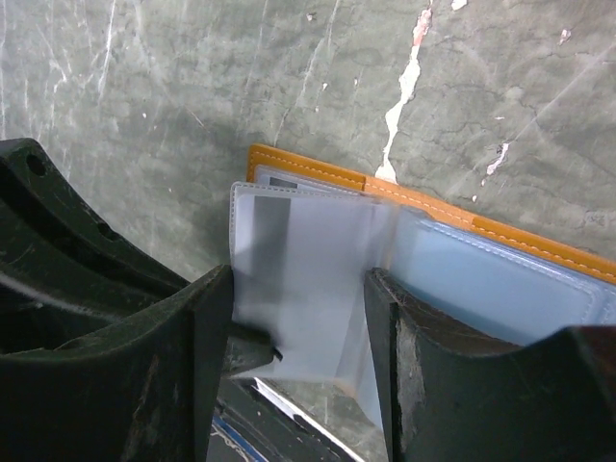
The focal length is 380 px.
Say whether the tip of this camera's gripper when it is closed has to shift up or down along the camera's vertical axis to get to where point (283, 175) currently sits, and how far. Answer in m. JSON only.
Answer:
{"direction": "up", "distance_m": 0.040}

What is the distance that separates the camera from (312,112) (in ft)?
0.49

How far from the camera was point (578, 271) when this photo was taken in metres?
0.11

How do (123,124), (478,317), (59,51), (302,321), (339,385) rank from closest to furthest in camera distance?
(478,317)
(302,321)
(339,385)
(123,124)
(59,51)

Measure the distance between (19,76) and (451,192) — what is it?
13.67 inches

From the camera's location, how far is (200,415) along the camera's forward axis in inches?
3.78

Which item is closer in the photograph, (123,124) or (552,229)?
(552,229)

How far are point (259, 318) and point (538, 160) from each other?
0.372ft

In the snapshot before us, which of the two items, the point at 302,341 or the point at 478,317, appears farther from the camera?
the point at 302,341

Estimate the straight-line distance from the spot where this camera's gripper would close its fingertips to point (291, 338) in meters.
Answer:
0.03

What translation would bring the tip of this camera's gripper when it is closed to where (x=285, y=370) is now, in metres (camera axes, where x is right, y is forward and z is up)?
(-0.010, 0.016, -0.045)

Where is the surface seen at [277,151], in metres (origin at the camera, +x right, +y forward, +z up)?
(-0.016, 0.165, 0.033)

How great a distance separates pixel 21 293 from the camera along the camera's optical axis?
4.20 inches

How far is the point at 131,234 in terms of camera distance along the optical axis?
0.26 m

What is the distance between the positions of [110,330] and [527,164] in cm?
12.0

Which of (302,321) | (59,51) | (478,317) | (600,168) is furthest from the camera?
(59,51)

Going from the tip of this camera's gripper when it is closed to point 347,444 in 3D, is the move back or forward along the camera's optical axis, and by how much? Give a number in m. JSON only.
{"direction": "forward", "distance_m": 0.042}

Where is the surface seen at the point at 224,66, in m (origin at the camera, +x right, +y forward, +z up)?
(-0.041, 0.170, 0.073)

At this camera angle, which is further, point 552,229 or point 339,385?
point 339,385

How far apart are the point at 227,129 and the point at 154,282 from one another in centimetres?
8.0

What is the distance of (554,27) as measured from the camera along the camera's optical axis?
99 millimetres

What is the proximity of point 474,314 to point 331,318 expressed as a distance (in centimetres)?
5.6

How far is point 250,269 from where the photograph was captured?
0.477 feet

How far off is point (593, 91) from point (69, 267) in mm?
159

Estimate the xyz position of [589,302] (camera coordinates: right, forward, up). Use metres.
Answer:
(0.080, 0.109, -0.022)

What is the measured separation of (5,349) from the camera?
0.11m

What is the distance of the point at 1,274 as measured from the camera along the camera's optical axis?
9.9cm
